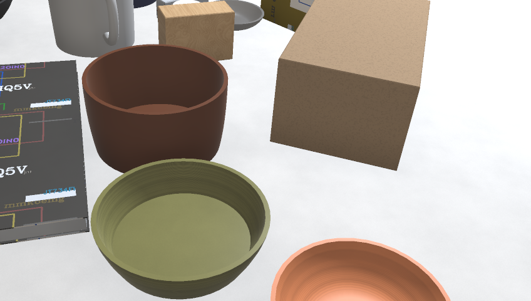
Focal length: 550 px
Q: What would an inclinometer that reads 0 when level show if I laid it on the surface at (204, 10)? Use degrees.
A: 1
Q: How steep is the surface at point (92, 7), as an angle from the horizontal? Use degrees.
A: 89
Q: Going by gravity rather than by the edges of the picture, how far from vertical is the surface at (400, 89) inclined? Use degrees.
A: 0
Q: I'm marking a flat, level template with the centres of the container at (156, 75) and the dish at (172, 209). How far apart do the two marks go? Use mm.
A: 132
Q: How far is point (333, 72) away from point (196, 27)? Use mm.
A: 205
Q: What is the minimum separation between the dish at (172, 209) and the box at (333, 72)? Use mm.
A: 89
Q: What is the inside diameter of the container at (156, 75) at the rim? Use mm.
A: 113
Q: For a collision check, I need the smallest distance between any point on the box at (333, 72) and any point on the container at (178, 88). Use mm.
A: 41
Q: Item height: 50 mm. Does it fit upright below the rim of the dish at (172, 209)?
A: No
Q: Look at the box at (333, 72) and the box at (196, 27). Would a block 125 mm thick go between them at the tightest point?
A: No
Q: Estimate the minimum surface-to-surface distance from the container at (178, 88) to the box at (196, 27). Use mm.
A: 78
